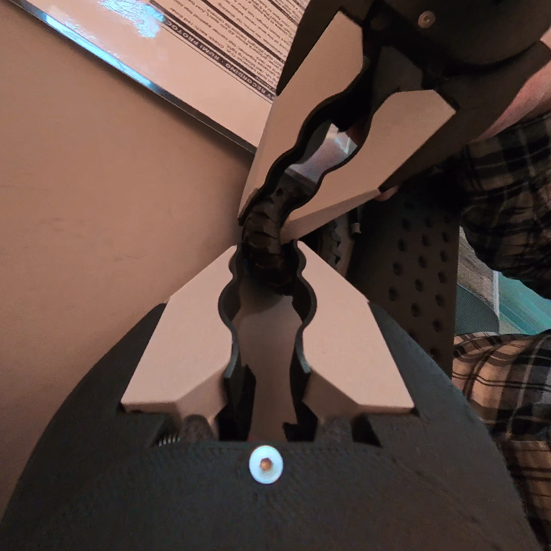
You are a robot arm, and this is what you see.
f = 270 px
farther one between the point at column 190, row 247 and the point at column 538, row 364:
point at column 538, row 364
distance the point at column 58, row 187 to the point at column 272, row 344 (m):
0.135
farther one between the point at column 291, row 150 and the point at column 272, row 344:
point at column 272, row 344
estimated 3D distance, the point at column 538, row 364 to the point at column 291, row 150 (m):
0.257
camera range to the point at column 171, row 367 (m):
0.070
